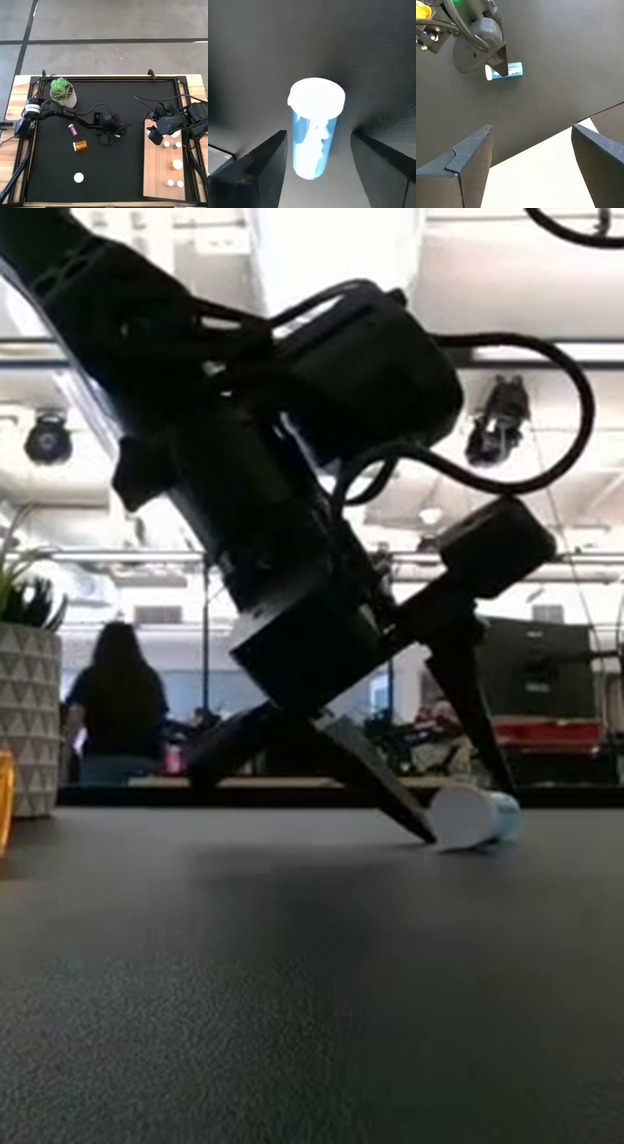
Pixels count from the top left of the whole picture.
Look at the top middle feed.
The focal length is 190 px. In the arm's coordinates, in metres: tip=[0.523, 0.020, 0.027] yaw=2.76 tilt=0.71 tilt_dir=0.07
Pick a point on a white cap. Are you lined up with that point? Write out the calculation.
White cap: pixel (317, 97)
Spot straight below the gripper: (320, 138)
Offset right in the picture ≈ -0.002 m
Offset up in the picture ≈ 0.029 m
Picture right, in the arm's axes = (cos(yaw), sin(yaw)) = (cos(2.76), sin(2.76)) = (-0.928, 0.372)
Picture up, in the arm's axes = (-sin(yaw), cos(yaw)) = (-0.372, -0.928)
Move = offset right · picture right + offset up · picture up = -0.002 · (-0.928, 0.372) + 0.029 · (-0.372, -0.928) = (-0.009, -0.028) m
Goal = tip + move = (0.523, 0.020) + (-0.009, -0.028) = (0.514, -0.008) m
Distance to move = √((-0.009)² + (-0.028)²) = 0.029 m
Lined up (within 0.02 m)? 0.029 ≥ 0.02, so no
